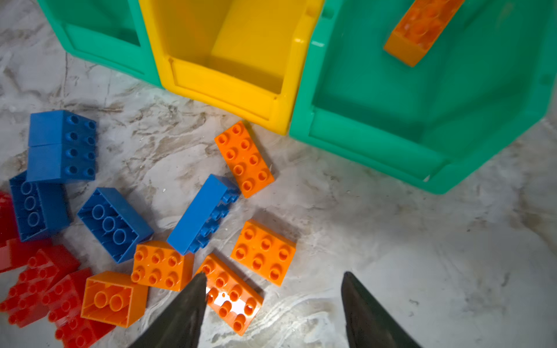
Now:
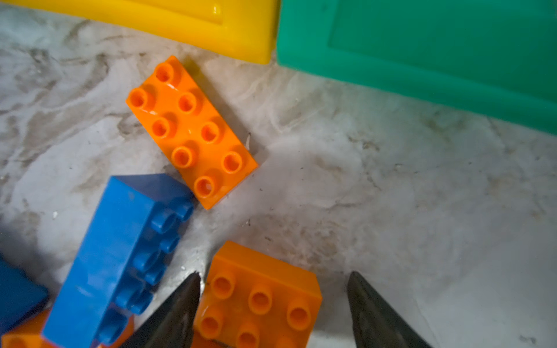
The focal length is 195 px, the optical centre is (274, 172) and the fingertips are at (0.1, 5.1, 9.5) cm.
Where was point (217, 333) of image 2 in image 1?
[242, 259]
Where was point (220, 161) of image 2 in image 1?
[256, 175]
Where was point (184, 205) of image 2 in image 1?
[235, 194]
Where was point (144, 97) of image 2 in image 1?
[225, 139]
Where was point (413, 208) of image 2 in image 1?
[354, 215]
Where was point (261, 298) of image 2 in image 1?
[266, 244]
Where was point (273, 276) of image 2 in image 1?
[274, 236]
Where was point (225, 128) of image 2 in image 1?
[260, 159]
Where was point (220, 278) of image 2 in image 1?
[247, 231]
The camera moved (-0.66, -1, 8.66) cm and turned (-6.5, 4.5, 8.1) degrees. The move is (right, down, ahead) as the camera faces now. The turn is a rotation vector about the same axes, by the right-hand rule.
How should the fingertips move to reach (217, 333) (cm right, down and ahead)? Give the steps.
Same point in image 1: (242, 259)
Lens distortion: small
Without the rotation = (242, 259) rotated by (6.5, -4.5, -8.1) degrees = (239, 239)
Disparity in y = 239 - 333 = -94 px
Pixels from centre = 239 - 172 = 67 px
Depth = (focal length * move down - pixels from centre * move ahead) / disparity = (195 * (-1) - 67 * 8.66) / (-94) = (-195 - 580.22) / (-94) = -775.22 / (-94) = 8.2 cm
Right of the camera: about -2.4 cm
Down from the camera: about 6.3 cm
From the fingertips = (right, down, depth) - fingertips = (-2.4, 6.3, 8.2) - (0.1, 5.1, 9.5) = (-2.5, 1.2, -1.3) cm
If I closed now, would that point be between the fingertips? maybe
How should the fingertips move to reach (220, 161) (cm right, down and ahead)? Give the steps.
Same point in image 1: (256, 175)
Lens distortion: small
Without the rotation = (256, 175) rotated by (6.5, -4.5, -8.1) degrees = (239, 156)
Disparity in x = 239 - 220 = 19 px
Pixels from centre = 239 - 274 = -35 px
Depth = (focal length * move right - pixels from centre * move ahead) / disparity = (195 * (-0.66) - (-35) * 8.66) / 19 = (-128.7 - (-303.1)) / 19 = 174.4 / 19 = 9.2 cm
Right of the camera = (x - centre x) * depth / focal length = (220 - 274) * 9.2 / 195 = -2.5 cm
Down from the camera = (y - centre y) * depth / focal length = (161 - 172) * 9.2 / 195 = -0.5 cm
From the fingertips = (right, down, depth) - fingertips = (-2.5, -0.5, 9.2) - (0.1, 5.1, 9.5) = (-2.6, -5.6, -0.3) cm
If I closed now, would that point be between the fingertips? no
